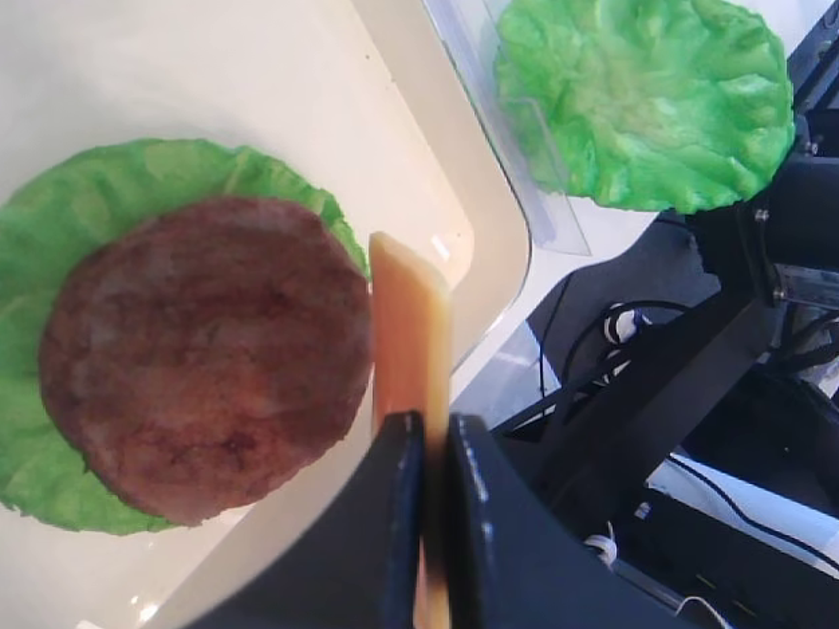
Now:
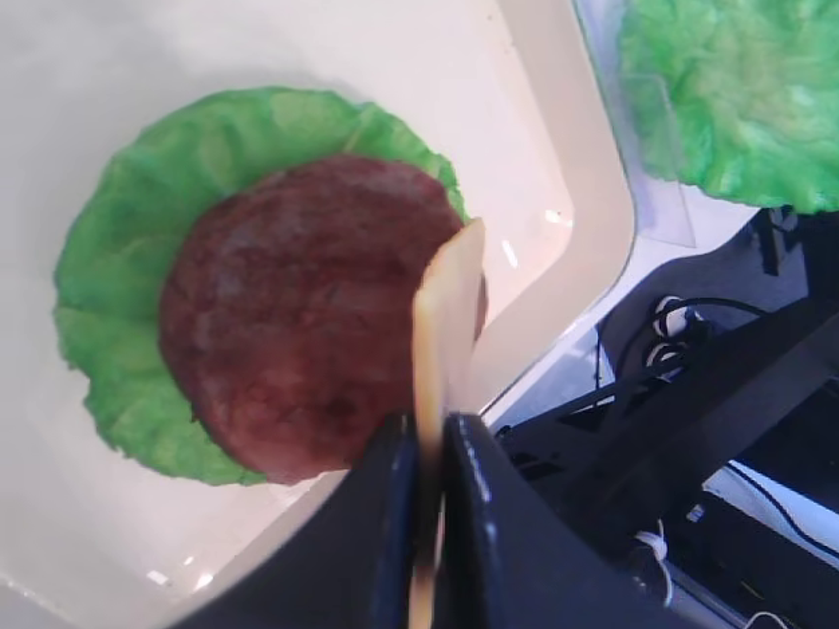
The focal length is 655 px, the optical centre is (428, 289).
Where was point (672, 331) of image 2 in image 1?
[623, 337]
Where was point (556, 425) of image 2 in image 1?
[503, 439]
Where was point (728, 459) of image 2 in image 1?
[668, 453]
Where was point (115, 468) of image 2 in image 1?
[17, 527]
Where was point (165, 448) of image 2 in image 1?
[66, 502]
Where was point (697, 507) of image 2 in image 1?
[644, 504]
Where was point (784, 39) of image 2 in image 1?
[641, 56]
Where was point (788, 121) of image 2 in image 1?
[658, 130]
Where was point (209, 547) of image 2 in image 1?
[131, 597]
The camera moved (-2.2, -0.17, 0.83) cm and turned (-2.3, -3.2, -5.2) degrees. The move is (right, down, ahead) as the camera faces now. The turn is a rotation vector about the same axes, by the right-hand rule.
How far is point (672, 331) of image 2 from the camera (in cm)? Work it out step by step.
Match in image 1: (623, 337)
Lens distortion: small
With the camera's turn undone = (623, 337) rotated by (2.3, 3.2, 5.2) degrees = (659, 331)
Shift in x = 659 - 672 = -13 px
Pixels from centre = 659 - 428 = 231 px
Depth = (focal length * move right - pixels from centre * move ahead) / shift = (655 * (-2.2) - 231 * 0.83) / (-13) = (-1441 - 191.73) / (-13) = -1632.73 / (-13) = 125.6 cm
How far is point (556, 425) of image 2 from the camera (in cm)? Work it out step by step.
Match in image 1: (503, 439)
Lens distortion: small
With the camera's turn undone = (503, 439) rotated by (2.3, 3.2, 5.2) degrees = (527, 420)
Shift in x = 527 - 556 = -29 px
Pixels from centre = 527 - 428 = 99 px
Depth = (focal length * move right - pixels from centre * move ahead) / shift = (655 * (-2.2) - 99 * 0.83) / (-29) = (-1441 - 82.17) / (-29) = -1523.17 / (-29) = 52.5 cm
